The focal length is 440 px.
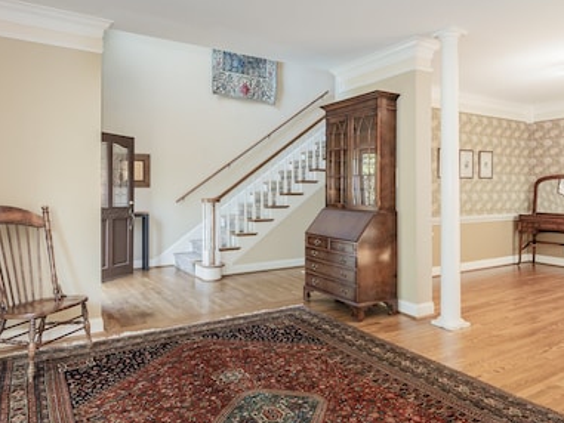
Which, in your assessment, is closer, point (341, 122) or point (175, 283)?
point (341, 122)

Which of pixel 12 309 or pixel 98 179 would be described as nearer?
pixel 12 309

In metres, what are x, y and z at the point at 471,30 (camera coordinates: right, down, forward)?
(1.75, -1.67, 3.85)

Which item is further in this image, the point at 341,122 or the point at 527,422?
the point at 341,122

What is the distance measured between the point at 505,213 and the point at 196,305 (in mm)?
5279

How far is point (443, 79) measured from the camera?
13.0ft

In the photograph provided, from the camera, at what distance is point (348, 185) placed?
4765 millimetres

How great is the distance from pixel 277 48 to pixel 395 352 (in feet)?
10.3

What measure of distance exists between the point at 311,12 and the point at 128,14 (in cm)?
152

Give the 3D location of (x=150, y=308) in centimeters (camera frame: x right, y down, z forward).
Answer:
(-134, 99, 471)

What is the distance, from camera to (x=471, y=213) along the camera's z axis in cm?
674

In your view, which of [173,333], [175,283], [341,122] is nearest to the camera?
[173,333]

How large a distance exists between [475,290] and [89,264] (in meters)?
4.30

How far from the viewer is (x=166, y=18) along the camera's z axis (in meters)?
3.76

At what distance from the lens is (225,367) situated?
10.2 ft

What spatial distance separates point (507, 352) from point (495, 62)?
128 inches

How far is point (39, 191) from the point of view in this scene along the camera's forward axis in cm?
372

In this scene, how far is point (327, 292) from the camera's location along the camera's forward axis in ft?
14.9

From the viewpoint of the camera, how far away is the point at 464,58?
4.72m

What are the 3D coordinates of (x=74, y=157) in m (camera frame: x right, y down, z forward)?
(-1.73, -0.46, 3.83)

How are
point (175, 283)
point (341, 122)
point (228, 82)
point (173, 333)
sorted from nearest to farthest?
point (173, 333), point (341, 122), point (175, 283), point (228, 82)

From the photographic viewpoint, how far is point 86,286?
13.0 feet

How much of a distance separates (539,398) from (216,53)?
21.3ft
